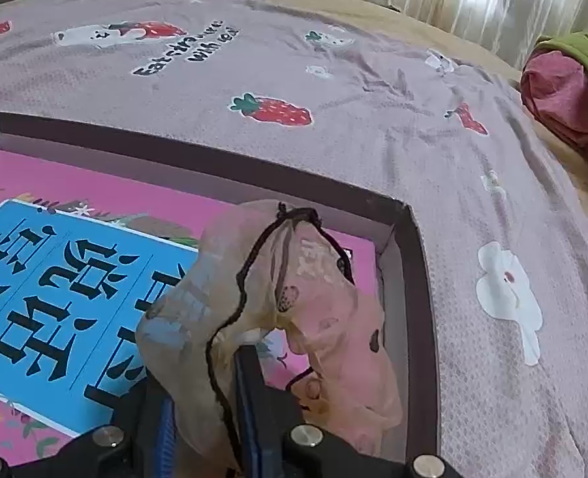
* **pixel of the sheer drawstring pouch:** (277, 283)
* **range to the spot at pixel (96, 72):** 35 cm
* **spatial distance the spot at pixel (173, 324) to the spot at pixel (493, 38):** 289 cm
